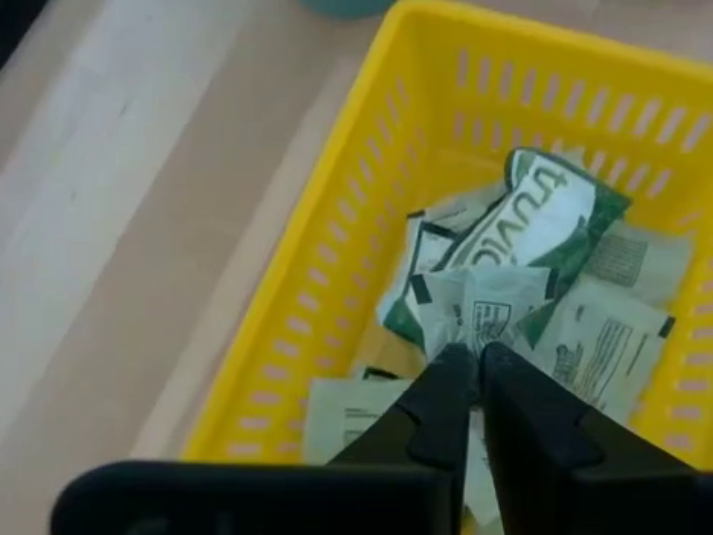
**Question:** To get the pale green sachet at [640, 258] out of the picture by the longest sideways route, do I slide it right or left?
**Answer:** Left.

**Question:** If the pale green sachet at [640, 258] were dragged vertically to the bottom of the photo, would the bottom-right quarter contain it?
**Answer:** Yes.

